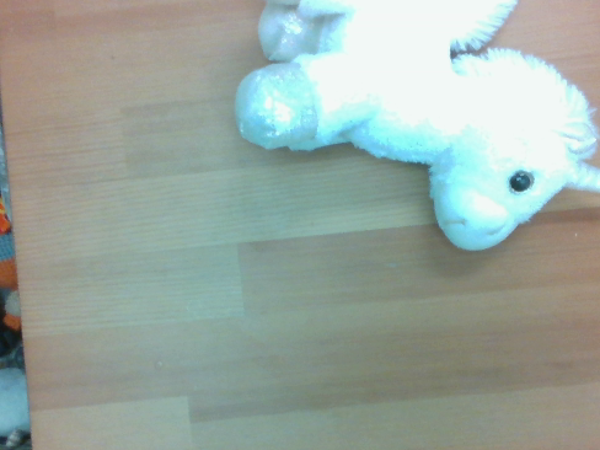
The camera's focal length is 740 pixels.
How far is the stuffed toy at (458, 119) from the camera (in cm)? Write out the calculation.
Actual size: about 18.9 cm
Edge pixels: (236, 119), (592, 119)
Size in the image = 592 - 236 = 356 px
Distance = focal length * actual size / size in the image = 740 * 18.9 / 356 = 39.3 cm
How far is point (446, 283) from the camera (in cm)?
44.7
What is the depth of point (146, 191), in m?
0.455
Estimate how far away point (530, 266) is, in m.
0.445
